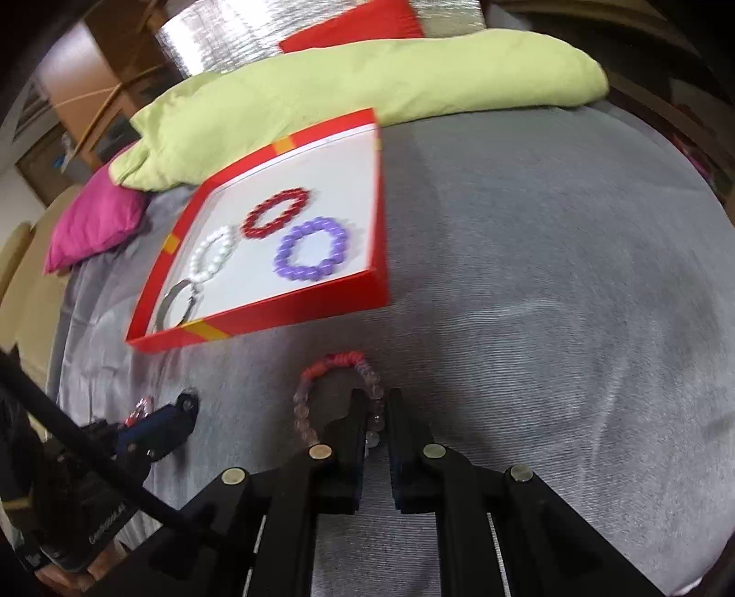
When you look at this picture and think about how far things are from the camera, which would you say is nearer, the spot at pixel (406, 205) or the spot at pixel (484, 301)?
The spot at pixel (484, 301) is closer to the camera.

When you look at this picture and think about how far things are from the camera, which would you say is nearer, the spot at pixel (483, 389) or the spot at pixel (298, 469)?
The spot at pixel (298, 469) is closer to the camera.

When you look at this picture and think about how far things are from the camera, which would you say is nearer, the spot at pixel (565, 476) or the spot at pixel (198, 449)?
The spot at pixel (565, 476) is closer to the camera.

How far into the scene is the spot at pixel (561, 479), counting from the camera? Roughly is fine.
3 in, roughly.

